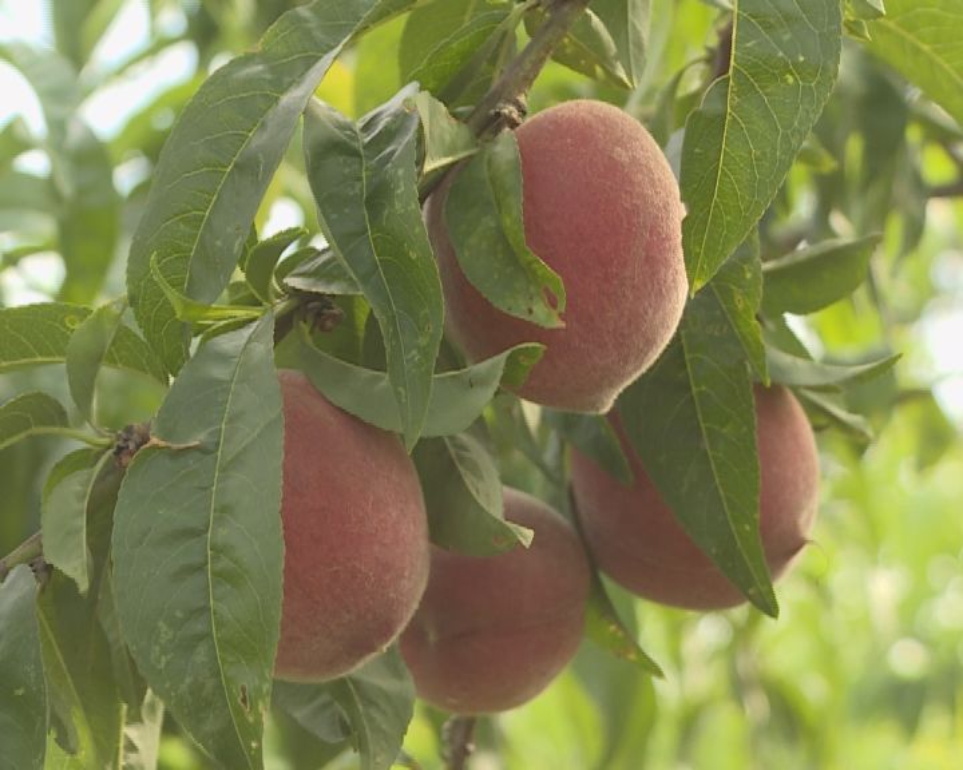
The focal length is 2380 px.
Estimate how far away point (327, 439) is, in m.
0.555
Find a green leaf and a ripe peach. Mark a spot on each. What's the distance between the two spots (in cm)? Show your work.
Green leaf: pixel (381, 238), depth ≈ 52.0 cm
Ripe peach: pixel (591, 253), depth ≈ 56.1 cm
Offset in the image plane ≈ 4.8 cm
Depth offset = 56.1 − 52.0 = 4.1 cm
Distance = √(offset in the image plane² + depth offset²) = √(4.8² + 4.1²) = 6.3 cm
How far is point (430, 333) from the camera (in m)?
0.512
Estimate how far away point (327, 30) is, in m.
0.563
